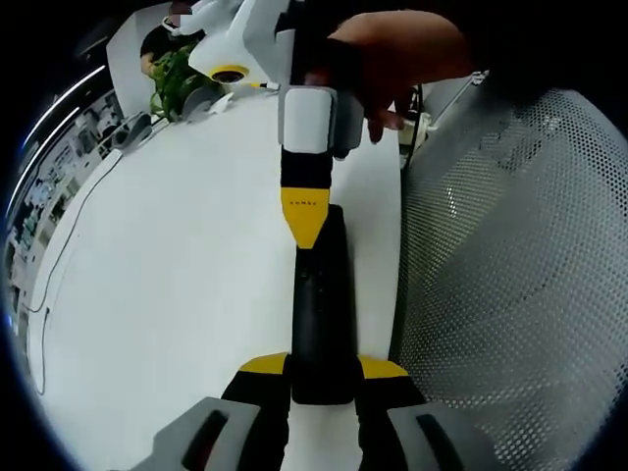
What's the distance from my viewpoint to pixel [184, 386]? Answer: Close to 104 mm.
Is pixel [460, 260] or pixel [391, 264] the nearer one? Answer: Looks like pixel [460, 260].
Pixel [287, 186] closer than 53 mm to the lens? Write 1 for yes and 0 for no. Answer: 0
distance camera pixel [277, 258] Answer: Looks like 161 mm.
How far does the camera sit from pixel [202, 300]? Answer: It's 142 mm away.
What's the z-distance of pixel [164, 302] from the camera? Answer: Close to 139 mm.
